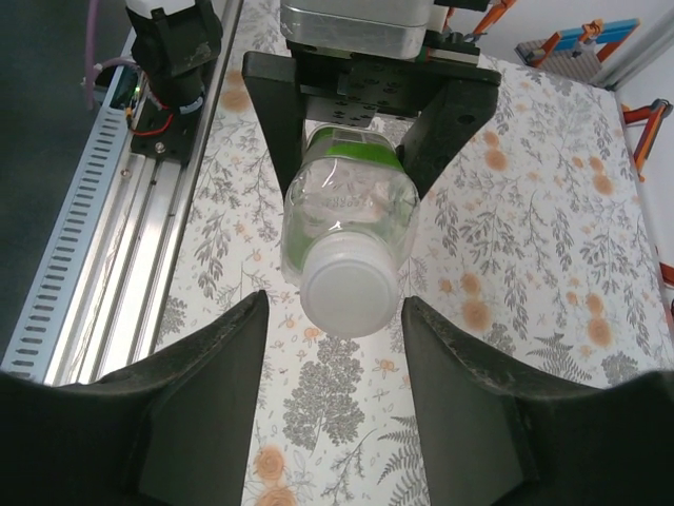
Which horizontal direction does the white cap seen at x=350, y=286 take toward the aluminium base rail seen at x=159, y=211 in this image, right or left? left
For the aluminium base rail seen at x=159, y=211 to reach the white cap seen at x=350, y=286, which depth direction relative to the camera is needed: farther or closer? closer
